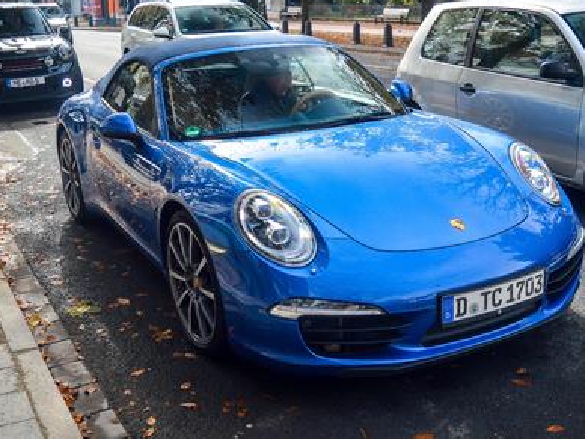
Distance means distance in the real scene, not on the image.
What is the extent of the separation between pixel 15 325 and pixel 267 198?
5.79ft

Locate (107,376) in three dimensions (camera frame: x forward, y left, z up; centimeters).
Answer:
(414, 91, -77)

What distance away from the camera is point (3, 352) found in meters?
4.25

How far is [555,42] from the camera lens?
6.52 metres

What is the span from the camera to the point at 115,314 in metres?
4.91

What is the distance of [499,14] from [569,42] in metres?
0.85

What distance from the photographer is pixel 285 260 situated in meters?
3.54

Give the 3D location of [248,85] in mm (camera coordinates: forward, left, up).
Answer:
(4840, 258, 783)

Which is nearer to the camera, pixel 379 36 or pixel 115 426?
pixel 115 426

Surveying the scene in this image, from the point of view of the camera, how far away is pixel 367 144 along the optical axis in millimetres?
4347

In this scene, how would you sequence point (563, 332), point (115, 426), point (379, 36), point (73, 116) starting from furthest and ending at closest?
point (379, 36) > point (73, 116) > point (563, 332) > point (115, 426)

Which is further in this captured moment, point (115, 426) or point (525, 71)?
point (525, 71)

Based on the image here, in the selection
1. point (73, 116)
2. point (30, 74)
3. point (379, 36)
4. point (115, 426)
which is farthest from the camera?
point (379, 36)

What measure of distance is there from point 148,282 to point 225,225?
1.74 m

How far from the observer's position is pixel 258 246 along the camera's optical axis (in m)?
3.62

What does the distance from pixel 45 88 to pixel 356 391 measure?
10787 mm

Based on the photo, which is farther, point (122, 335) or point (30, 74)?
point (30, 74)

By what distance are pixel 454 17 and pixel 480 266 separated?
4535mm

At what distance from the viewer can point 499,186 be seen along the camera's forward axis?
13.2 feet

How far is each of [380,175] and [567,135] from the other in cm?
296

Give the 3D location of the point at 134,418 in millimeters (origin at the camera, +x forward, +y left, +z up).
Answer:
(3715, 697, -882)

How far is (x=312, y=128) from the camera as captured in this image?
4623 mm

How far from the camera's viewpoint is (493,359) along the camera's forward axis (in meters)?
4.02
